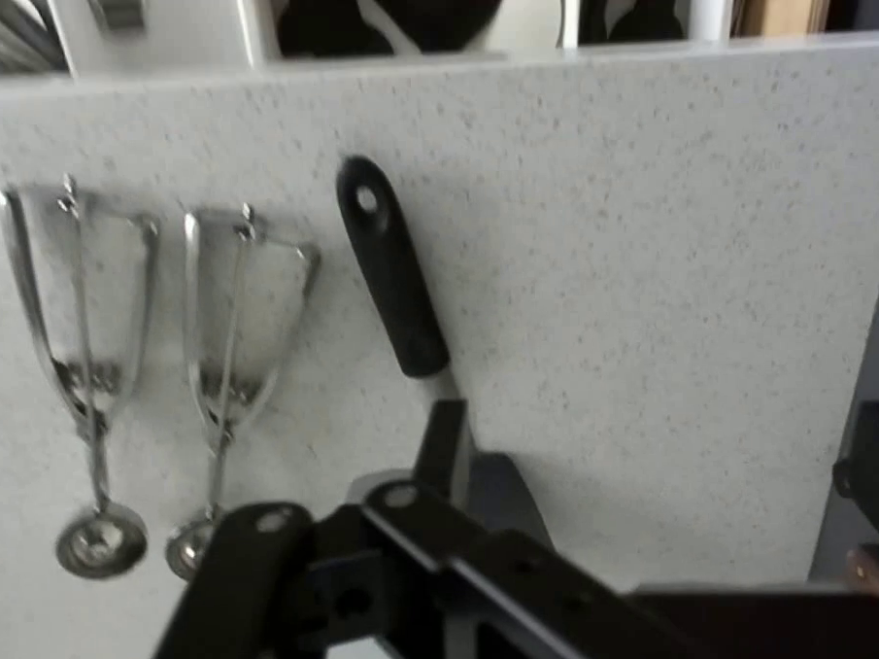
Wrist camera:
Q1. The black handle @ column 371, row 210 length? Use inches. No need to be exact. Write numbers in words.
A1. five inches

Q2. Before the grasp: does the black handle @ column 371, row 210 fit within a 3 inches grip aperture? (yes/no)
A2. yes

